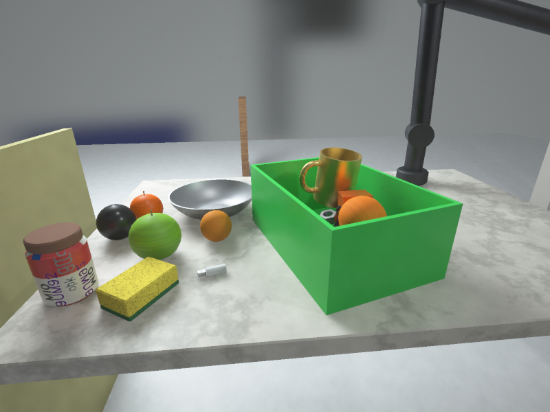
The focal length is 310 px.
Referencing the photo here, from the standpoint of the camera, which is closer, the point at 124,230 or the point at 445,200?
the point at 445,200

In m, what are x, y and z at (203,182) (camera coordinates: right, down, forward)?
(-0.172, -0.057, 0.740)

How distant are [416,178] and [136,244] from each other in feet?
2.306

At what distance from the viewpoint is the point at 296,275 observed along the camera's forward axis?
457 mm

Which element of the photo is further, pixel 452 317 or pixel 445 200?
pixel 445 200

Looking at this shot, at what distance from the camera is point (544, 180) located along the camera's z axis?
7.327 ft

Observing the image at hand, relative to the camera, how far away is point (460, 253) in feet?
1.686

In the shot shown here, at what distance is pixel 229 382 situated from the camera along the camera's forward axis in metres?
1.012

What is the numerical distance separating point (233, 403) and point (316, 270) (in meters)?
0.790

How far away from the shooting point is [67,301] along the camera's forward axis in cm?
39.7

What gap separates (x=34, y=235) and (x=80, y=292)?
91 millimetres

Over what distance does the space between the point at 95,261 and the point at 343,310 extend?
400 millimetres

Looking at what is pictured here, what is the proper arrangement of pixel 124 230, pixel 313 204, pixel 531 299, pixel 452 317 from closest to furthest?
pixel 452 317
pixel 531 299
pixel 124 230
pixel 313 204

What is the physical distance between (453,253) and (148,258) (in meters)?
0.491

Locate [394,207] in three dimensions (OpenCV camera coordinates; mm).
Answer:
(202, 3, 518)

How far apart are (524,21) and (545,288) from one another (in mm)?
674

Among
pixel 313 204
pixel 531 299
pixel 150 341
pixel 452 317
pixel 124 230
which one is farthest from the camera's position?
pixel 313 204

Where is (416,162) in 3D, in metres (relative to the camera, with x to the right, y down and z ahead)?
(0.381, -0.117, 0.822)

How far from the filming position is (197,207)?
2.283 feet

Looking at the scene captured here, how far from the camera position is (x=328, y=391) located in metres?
0.982

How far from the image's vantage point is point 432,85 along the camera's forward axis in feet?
2.465

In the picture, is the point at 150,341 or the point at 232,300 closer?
the point at 150,341

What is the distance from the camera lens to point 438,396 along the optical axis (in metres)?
0.962
